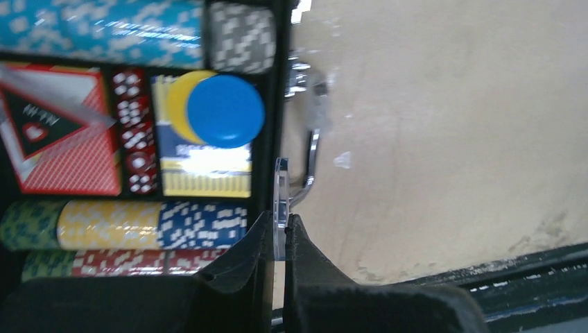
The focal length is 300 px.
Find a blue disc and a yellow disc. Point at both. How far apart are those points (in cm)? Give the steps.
Blue disc: at (225, 104), depth ≈ 19.2 cm
Yellow disc: at (186, 82), depth ≈ 18.7 cm
Gap across the image ≈ 2.7 cm
Depth gap = 19.2 − 18.7 = 0.5 cm
Straight-line distance = √(gap across the image² + depth gap²) = √(2.7² + 0.5²) = 2.7 cm
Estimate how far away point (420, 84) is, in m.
0.24
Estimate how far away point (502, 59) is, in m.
0.24
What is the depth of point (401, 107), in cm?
25.3
